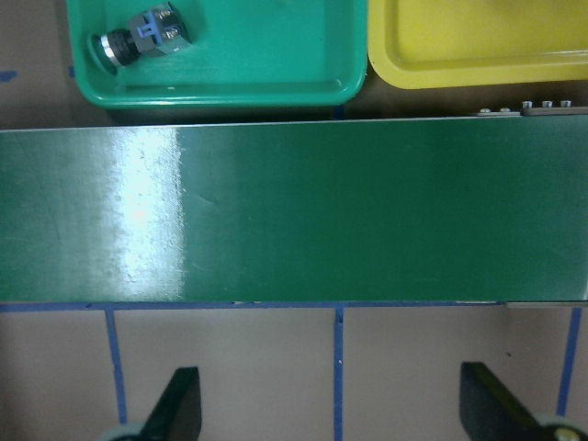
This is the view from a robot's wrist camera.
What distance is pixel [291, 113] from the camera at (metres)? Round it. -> Maybe 0.39 metres.
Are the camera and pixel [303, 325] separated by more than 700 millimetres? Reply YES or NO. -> NO
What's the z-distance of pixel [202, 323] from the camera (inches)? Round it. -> Roughly 18 inches from the viewpoint.
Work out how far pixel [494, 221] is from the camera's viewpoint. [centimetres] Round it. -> Roughly 34 centimetres.
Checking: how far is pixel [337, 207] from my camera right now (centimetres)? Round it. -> Somewhere near 34 centimetres.
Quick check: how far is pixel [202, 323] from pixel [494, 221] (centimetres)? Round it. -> Roughly 30 centimetres.
